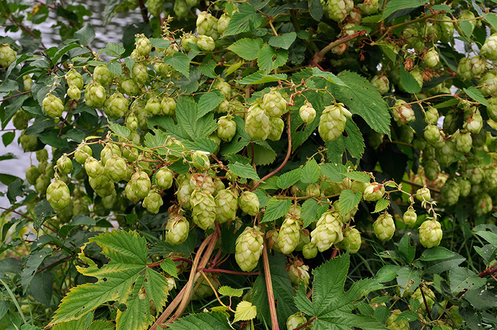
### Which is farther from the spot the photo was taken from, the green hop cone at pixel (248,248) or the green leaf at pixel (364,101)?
The green leaf sits farther back.

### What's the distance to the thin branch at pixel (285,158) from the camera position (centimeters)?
That's 53.0 cm.

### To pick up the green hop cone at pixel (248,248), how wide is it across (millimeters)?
Approximately 22 mm.

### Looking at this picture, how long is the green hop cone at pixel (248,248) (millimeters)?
37 mm, roughly.

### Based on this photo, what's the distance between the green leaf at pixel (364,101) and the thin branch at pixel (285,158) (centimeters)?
I get 9.7 cm.

